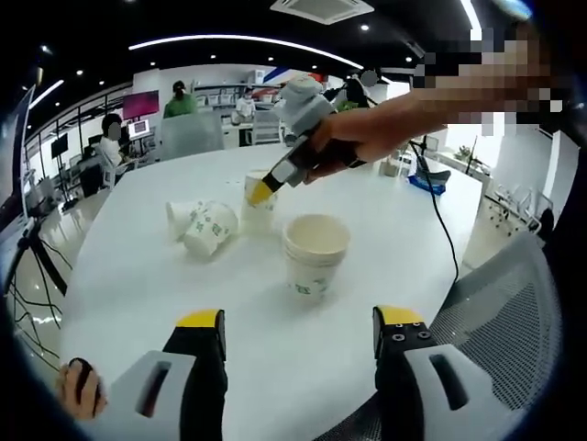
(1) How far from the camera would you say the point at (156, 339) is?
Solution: approximately 6.3 in
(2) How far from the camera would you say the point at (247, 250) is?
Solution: approximately 12.9 in
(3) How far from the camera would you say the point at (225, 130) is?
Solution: approximately 94.0 in
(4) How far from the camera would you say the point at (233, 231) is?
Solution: approximately 12.9 in
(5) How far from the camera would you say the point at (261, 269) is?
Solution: approximately 11.4 in
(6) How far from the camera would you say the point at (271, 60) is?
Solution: approximately 151.9 in
